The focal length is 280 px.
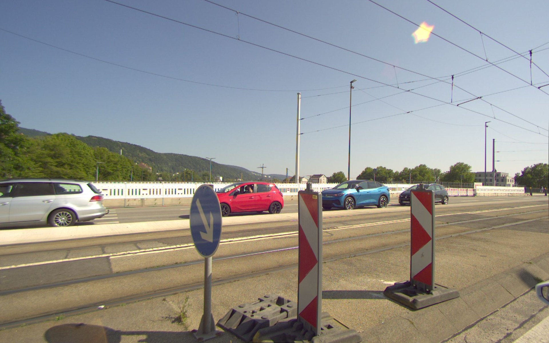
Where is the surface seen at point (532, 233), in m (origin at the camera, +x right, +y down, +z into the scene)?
(6.33, 1.43, 6.96)

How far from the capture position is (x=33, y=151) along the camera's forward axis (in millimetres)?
42538

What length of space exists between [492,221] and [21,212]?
14280 millimetres

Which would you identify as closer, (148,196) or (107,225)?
(107,225)

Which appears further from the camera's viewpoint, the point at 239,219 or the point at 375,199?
the point at 375,199

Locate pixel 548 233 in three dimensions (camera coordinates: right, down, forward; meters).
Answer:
(6.73, 1.43, 6.98)

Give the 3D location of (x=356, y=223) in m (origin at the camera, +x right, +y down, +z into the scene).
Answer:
(2.41, 1.45, 8.45)

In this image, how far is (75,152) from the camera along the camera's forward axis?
49511mm

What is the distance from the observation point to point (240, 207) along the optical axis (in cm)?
1186

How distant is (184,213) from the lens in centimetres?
1240

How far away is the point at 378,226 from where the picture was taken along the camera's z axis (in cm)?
810

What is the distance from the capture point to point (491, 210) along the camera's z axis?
488 inches

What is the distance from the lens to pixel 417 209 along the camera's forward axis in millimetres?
3229

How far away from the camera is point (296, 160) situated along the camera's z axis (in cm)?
2711

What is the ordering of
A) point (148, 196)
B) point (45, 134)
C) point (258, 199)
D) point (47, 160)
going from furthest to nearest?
point (45, 134) > point (47, 160) > point (148, 196) > point (258, 199)

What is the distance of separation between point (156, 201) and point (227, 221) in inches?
440

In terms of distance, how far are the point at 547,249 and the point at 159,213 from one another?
1261 centimetres

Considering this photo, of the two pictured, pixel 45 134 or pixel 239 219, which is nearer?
pixel 239 219

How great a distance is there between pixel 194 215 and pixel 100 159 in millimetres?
65515

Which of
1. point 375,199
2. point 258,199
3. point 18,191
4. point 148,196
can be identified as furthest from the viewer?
point 148,196

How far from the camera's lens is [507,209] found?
13152 millimetres

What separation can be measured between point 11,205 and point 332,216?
31.7 ft

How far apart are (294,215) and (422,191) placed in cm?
744
